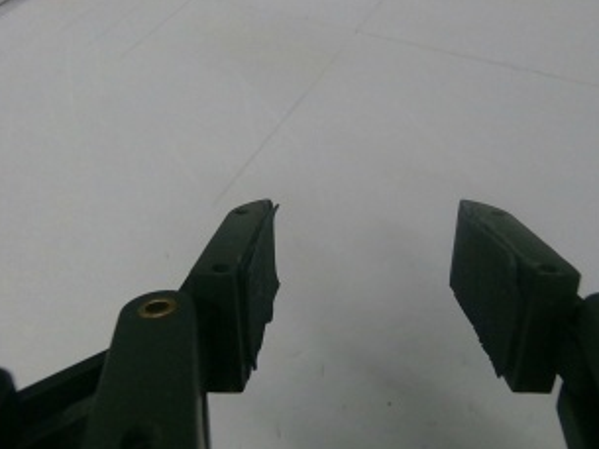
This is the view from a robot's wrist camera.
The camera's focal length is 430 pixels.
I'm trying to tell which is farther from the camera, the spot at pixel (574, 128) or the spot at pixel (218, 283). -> spot at pixel (574, 128)
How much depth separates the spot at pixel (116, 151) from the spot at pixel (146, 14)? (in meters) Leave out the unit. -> 0.069
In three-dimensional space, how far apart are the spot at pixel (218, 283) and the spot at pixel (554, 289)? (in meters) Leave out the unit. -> 0.056
